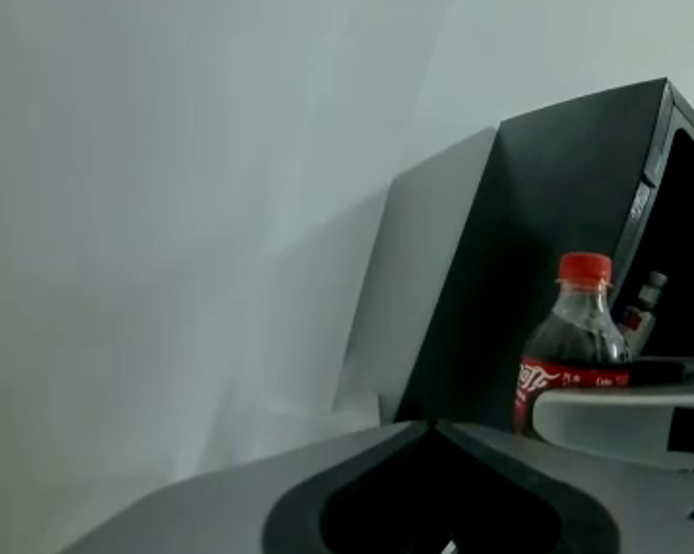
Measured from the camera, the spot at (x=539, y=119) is three hundred forty-nine millimetres away.
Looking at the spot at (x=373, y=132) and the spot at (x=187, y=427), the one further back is the spot at (x=187, y=427).
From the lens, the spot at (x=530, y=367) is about one hundred twenty-four millimetres away.
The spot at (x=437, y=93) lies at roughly four hundred sixty-five millimetres from the camera.
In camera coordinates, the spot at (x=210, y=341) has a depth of five hundred nineteen millimetres.
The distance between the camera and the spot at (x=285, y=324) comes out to five hundred thirty millimetres.
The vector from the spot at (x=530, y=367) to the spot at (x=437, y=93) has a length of five hundred eighteen millimetres.
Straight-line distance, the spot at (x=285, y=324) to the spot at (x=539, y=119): five hundred forty-four millimetres.
